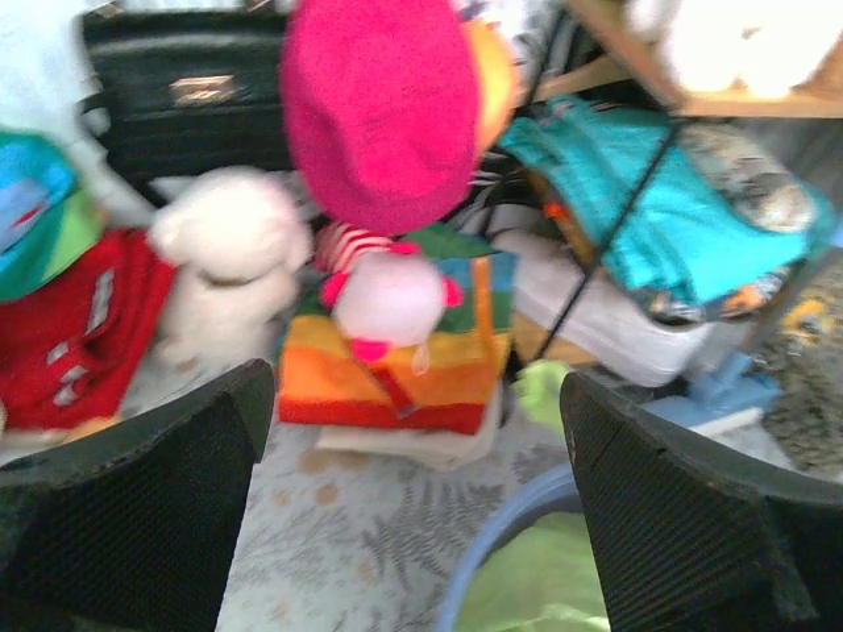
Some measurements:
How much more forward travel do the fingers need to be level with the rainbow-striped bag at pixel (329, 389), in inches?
7.5 inches

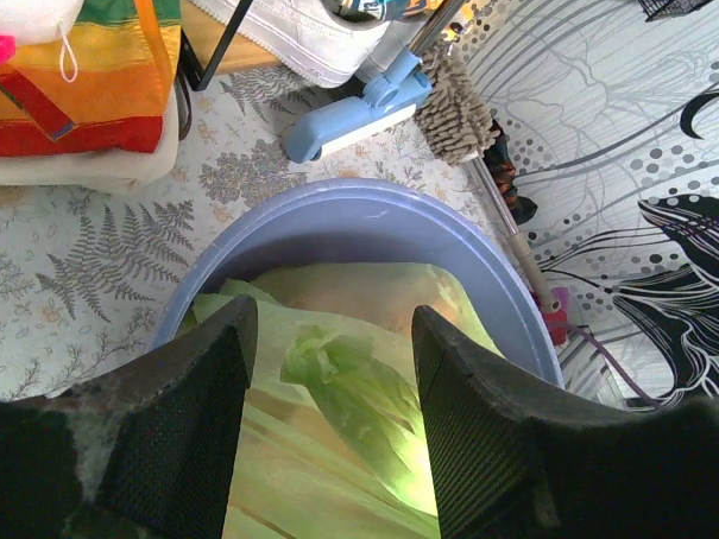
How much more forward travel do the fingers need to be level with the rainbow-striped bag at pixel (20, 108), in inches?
9.3 inches

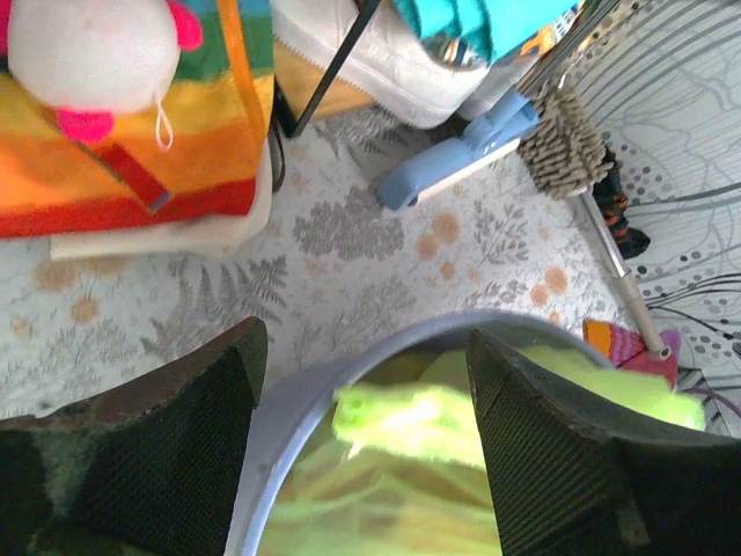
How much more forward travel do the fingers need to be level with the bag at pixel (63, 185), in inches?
7.5 inches

